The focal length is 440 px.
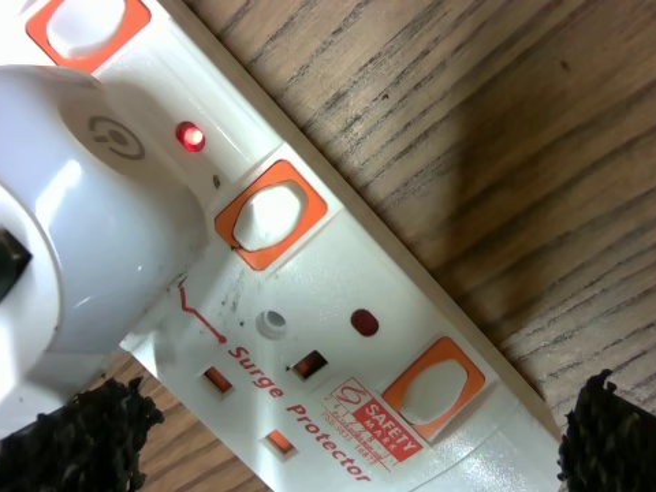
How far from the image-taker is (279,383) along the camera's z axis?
10.8 centimetres

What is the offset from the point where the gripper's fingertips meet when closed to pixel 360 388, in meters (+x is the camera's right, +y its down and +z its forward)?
(0.001, -0.001, 0.009)

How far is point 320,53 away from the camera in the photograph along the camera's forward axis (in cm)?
10.9

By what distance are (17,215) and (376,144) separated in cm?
7.6

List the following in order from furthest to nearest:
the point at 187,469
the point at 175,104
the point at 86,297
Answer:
1. the point at 187,469
2. the point at 175,104
3. the point at 86,297

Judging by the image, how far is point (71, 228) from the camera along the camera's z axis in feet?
0.226

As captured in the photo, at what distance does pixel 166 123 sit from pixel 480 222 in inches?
3.06

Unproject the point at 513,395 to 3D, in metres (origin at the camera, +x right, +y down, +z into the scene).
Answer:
(0.044, 0.036, 0.103)

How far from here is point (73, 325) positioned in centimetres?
7.3

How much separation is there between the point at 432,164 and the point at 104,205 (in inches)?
2.93

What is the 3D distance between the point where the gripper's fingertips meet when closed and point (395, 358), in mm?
14

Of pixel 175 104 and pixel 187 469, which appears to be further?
pixel 187 469

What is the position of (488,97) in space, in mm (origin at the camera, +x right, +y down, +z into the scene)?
(39, -36, 104)

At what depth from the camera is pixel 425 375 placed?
102 millimetres

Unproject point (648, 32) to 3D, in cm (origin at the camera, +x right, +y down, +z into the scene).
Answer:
(7.2, -4.8, 9.3)

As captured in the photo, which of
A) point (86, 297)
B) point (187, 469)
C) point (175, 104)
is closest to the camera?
point (86, 297)

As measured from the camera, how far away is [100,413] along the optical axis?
8.2cm

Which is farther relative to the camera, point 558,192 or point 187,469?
point 187,469

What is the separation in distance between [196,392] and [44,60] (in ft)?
0.273

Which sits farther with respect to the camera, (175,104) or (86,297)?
(175,104)

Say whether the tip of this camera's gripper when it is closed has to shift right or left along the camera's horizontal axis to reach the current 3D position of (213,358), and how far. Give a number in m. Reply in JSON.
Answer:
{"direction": "left", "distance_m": 0.034}

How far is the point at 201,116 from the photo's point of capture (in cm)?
9.7

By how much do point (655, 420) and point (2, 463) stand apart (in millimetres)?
99

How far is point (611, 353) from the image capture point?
4.51 inches

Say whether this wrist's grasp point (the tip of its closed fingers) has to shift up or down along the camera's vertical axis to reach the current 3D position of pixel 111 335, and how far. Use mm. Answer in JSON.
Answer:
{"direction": "up", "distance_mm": 19}

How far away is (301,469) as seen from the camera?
0.376ft
